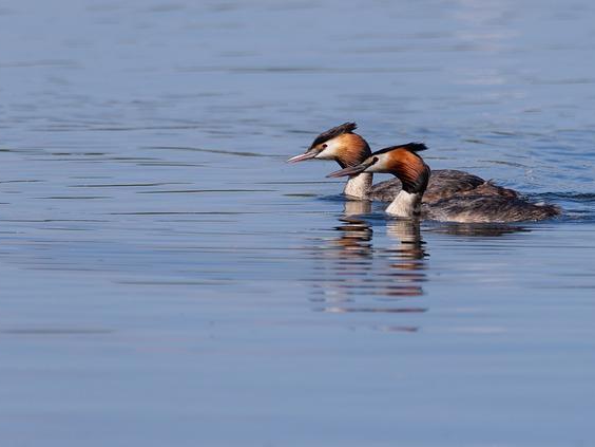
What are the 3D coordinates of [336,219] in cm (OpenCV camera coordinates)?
(40, -4, 1781)

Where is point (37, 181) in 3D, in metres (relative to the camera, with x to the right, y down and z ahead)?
(-3.08, -0.50, 20.14)

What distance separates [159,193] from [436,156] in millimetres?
5762

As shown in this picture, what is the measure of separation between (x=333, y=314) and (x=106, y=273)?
2573 mm

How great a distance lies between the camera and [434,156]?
77.5ft

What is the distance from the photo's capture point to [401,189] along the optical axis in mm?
19417

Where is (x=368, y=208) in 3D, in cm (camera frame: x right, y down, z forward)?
(80, -17, 1917)

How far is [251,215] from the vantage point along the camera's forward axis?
1736 centimetres

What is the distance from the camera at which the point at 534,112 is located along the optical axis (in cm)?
2702

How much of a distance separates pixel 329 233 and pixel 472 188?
3.18 meters

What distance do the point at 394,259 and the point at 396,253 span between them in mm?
488

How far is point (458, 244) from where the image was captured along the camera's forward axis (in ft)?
50.2

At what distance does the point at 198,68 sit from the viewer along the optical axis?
1274 inches

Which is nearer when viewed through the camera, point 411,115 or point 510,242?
point 510,242

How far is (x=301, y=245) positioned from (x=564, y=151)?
29.4 feet

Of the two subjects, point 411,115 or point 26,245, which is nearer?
point 26,245

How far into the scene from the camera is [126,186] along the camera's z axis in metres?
19.7

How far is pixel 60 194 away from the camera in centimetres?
1884

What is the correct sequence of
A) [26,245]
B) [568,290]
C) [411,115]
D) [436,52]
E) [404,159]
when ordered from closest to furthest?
[568,290] < [26,245] < [404,159] < [411,115] < [436,52]

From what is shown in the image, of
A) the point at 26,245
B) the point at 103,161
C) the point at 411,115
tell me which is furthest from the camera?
the point at 411,115

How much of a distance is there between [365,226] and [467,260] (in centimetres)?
331

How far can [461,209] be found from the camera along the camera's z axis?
17321 mm

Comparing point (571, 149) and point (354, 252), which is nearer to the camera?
point (354, 252)
